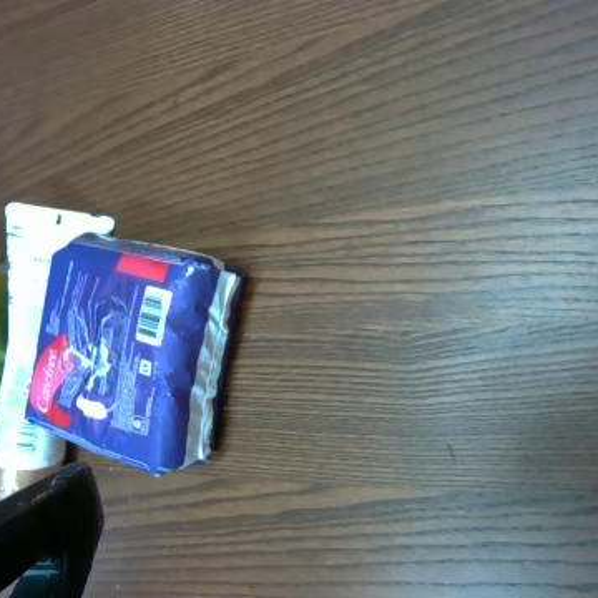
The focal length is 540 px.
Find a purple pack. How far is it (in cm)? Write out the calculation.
Pixel: (142, 299)
Edge pixels: (113, 458), (152, 244)
Size in pixels = sqrt((152 - 113)**2 + (458 - 244)**2) = 218 px
Real size ~ 13.1 cm
Depth = focal length * real size / size in pixels = 540 * 13.1 / 218 = 32.4 cm
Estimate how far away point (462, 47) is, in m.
0.312
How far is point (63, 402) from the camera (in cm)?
33.7
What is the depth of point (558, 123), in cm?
28.9
